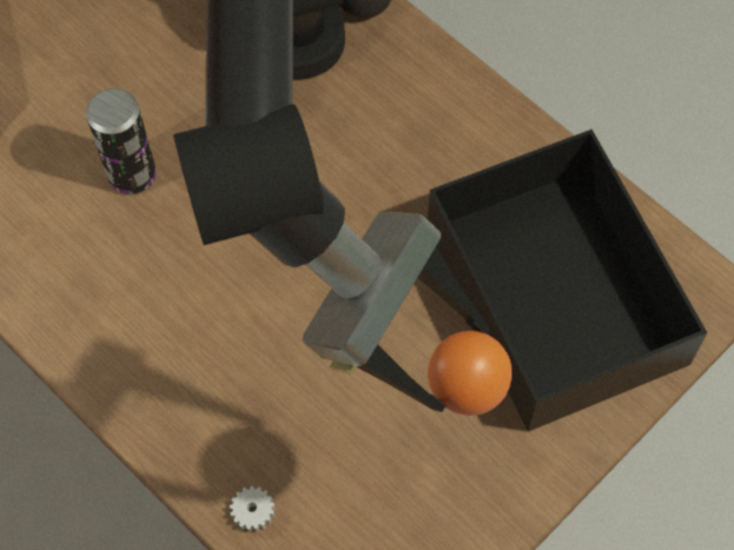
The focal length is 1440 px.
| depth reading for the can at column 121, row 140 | 1.4 m. |
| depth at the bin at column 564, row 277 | 1.5 m. |
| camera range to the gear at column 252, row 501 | 1.4 m. |
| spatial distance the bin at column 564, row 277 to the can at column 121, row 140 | 0.5 m. |
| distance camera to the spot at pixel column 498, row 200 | 1.5 m. |
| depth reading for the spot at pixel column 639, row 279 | 1.5 m. |
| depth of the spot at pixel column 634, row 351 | 1.5 m. |
